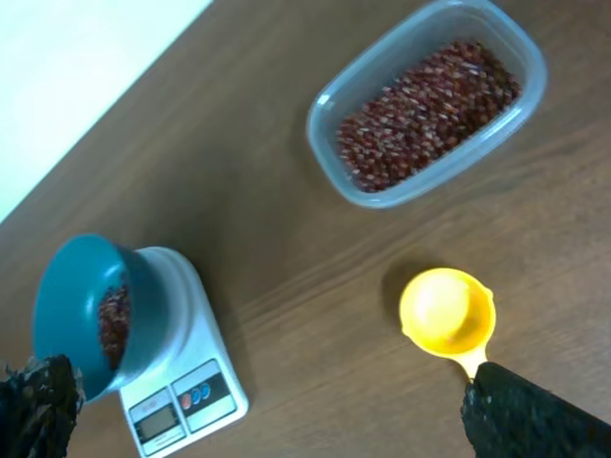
The bowl seen at [453, 19] is located 31.6 centimeters from the end effector's fingertips.
The hand is nearer to either the scale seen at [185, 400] or the yellow scoop, and that one is the yellow scoop.
